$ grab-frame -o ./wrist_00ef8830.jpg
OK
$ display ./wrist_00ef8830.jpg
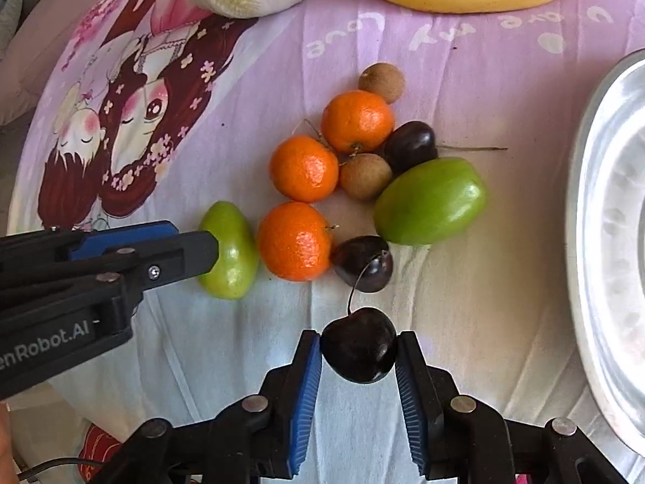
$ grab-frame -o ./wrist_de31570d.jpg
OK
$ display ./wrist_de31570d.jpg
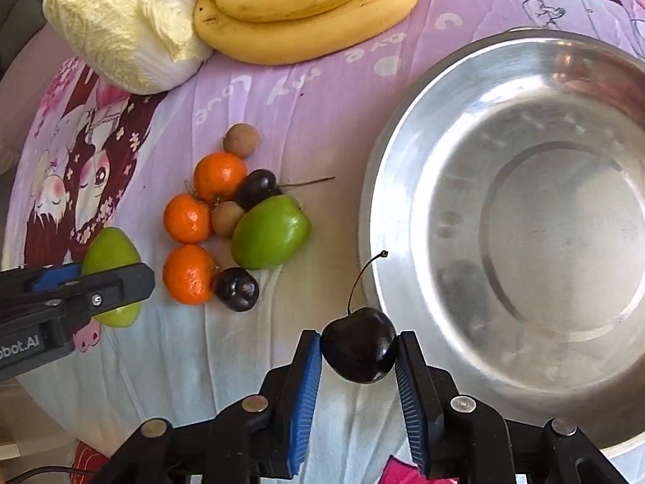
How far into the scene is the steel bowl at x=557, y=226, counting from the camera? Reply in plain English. I'd estimate 16.3 centimeters.
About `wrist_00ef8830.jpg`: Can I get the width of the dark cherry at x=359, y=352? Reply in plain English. It measures about 2.7 centimeters.
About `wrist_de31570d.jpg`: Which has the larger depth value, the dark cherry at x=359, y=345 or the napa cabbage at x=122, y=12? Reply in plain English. That would be the napa cabbage.
